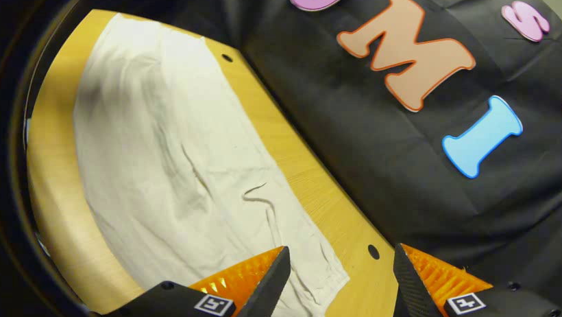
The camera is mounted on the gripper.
The black booth wall at (382, 177) closer than 11 inches to the lens? -> no
how about the cream trousers at (177, 163), is it farther than 5 inches from the camera -> yes
please estimate depth for point (280, 22)
[inches] Leave out the unit. -> 28.8
Measure how far point (280, 22) and the black booth wall at (382, 177) are from each other. [inches] Leave out the unit. -> 30.4
What distance separates point (346, 53) from the camera, in inches? Leave out the unit. -> 25.2
Find which of point (175, 40) and point (253, 196) lies farther from the camera. -> point (175, 40)
What is the depth value of point (506, 84), in inches? Leave out the unit. -> 13.6
